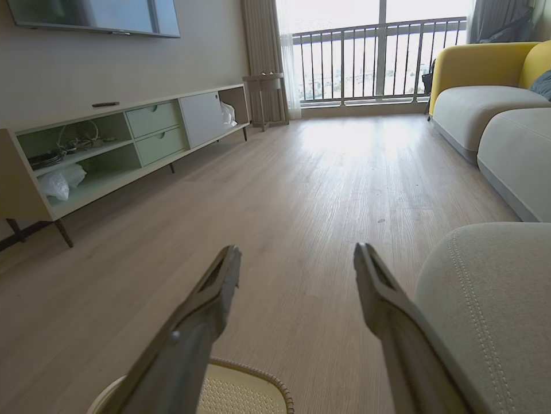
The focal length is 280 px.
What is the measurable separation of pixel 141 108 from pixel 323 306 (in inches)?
53.74

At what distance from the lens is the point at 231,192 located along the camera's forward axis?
1.595 meters

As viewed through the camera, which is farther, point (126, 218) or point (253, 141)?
point (253, 141)

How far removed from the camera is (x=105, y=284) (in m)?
1.005

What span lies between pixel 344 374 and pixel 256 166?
1537mm

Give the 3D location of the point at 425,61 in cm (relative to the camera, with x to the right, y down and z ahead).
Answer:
(164.5, -158.7, 299.6)

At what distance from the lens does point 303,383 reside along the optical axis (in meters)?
0.594

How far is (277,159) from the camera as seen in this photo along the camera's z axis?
2.044 meters

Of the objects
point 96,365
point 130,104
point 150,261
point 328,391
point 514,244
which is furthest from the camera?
point 130,104

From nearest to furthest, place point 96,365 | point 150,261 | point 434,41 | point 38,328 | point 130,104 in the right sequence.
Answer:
point 96,365 → point 38,328 → point 150,261 → point 130,104 → point 434,41

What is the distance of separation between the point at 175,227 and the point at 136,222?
24.6cm

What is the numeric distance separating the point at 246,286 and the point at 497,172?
1089 millimetres

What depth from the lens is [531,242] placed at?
1.160ft

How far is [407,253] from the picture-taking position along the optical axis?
93.2 cm

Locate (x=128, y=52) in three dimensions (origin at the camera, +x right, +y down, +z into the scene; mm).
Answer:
(-915, -966, 1830)

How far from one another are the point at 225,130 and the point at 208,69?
2.407ft

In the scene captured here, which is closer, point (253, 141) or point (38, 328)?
point (38, 328)

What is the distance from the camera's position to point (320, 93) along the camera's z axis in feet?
11.451

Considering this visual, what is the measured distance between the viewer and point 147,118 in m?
1.577

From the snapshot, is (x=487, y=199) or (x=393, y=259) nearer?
(x=393, y=259)

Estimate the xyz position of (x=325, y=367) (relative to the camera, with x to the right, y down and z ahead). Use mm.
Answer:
(111, 352, 620)

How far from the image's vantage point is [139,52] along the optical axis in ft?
6.273

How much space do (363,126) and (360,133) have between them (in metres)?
0.291
